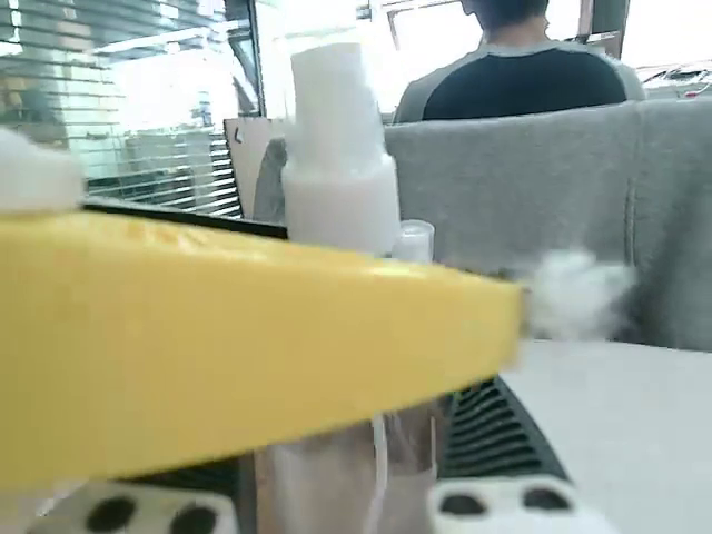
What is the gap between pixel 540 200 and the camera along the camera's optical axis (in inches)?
19.31

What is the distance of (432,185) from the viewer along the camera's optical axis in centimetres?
51.7

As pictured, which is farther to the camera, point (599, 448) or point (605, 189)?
point (605, 189)

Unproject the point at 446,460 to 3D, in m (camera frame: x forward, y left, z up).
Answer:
(0.090, -0.015, -0.035)

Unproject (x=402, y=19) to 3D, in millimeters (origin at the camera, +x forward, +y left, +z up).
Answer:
(2610, -200, 1284)

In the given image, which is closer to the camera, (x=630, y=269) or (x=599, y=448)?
(x=599, y=448)

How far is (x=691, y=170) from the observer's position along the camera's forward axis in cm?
45.3

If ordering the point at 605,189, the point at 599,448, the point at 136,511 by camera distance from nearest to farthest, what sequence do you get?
the point at 136,511, the point at 599,448, the point at 605,189

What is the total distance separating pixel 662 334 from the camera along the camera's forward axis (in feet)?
1.642

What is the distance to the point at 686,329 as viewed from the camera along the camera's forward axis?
0.484m

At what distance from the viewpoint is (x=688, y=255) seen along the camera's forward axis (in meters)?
0.473

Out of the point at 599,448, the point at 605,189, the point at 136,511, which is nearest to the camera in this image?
the point at 136,511

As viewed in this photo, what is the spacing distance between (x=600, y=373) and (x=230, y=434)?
442 millimetres

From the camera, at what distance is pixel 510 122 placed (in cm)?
47.9

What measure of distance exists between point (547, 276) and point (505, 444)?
0.448 meters

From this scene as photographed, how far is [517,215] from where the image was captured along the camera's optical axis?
0.501 meters

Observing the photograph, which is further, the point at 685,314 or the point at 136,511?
the point at 685,314

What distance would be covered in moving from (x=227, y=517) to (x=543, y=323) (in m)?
0.493

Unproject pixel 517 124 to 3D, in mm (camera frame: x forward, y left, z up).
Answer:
(477, -146, 136)

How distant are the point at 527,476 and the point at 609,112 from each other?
0.458 m

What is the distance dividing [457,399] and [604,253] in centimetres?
45.4

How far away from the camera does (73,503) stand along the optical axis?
70 millimetres

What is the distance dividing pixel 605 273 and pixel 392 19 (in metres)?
2.478
